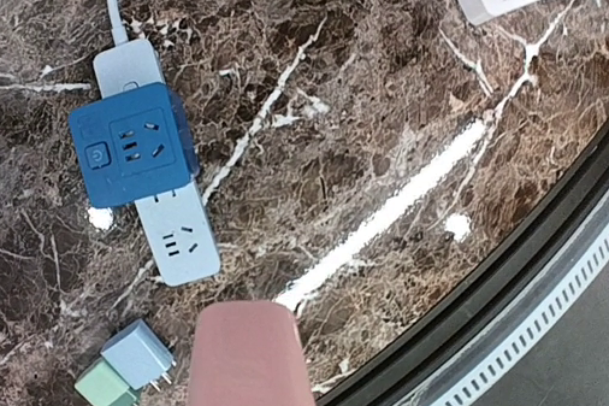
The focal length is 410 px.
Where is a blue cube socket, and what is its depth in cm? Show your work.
Position in the image: (132, 140)
Opposite edges: (118, 94), (149, 195)
Span in the image = sqrt((149 - 118)**2 + (195 - 94)**2) = 106 px
Physical span ~ 5.8 cm
Distance from the camera = focal length * physical span / span in the image = 410 * 5.8 / 106 = 22.4 cm
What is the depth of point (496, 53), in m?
0.29
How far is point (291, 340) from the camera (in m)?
0.09
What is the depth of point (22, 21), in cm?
27.8
